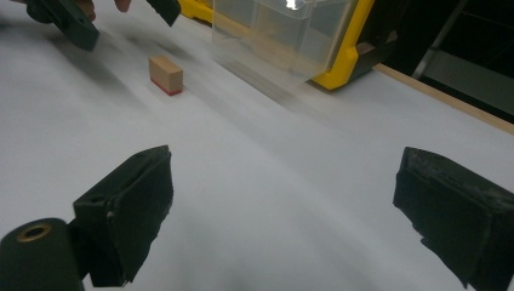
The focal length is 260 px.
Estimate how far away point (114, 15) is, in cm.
37.0
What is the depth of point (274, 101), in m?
0.277
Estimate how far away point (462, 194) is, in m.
0.062
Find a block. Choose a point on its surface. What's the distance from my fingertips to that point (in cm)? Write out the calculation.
Where the fingertips would meet: at (277, 160), depth ≈ 11.2 cm
Block: at (166, 74), depth ≈ 23.5 cm
Forward = object depth − fingertip depth = 23.5 − 11.2 = 12.3 cm
Right of the fingertips ≈ -8.9 cm
Down from the fingertips ≈ -7.0 cm
Distance = √(forward² + right² + down²) = √(12.3² + (-8.9)² + (-7.0)²) = 16.7 cm
